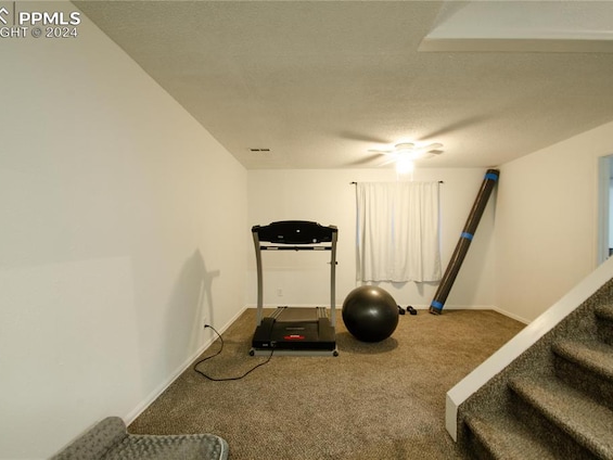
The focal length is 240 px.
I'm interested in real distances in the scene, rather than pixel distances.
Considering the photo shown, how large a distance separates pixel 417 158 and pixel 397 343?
2.33 meters

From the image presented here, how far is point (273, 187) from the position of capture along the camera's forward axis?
403 centimetres

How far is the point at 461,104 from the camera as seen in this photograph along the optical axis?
213cm

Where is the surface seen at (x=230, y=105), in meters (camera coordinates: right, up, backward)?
(-0.65, 1.05, -2.01)

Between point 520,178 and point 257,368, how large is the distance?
4.19m

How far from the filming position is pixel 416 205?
3.99 meters

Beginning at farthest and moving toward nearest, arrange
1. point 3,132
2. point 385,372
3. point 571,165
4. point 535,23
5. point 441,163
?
1. point 441,163
2. point 571,165
3. point 385,372
4. point 535,23
5. point 3,132

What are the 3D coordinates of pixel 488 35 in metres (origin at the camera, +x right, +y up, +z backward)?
(1.03, 1.11, -1.45)

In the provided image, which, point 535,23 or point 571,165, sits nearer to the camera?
point 535,23

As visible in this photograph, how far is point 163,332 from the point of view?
1.74 metres

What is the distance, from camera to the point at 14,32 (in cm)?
90

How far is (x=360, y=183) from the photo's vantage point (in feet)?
13.1

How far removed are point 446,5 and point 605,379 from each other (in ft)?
6.42

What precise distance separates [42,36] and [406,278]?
4.39 metres

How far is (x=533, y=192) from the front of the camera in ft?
11.1

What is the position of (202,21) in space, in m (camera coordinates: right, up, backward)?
(-0.53, 1.05, -1.19)

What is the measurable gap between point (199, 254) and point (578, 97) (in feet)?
11.4

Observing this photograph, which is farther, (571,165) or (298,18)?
(571,165)

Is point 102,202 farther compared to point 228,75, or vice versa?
point 228,75

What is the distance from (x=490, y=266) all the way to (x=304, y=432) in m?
4.00

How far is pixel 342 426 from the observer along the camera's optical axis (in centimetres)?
149

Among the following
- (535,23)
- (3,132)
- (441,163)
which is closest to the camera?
(3,132)

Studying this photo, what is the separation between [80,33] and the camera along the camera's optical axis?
44.7 inches
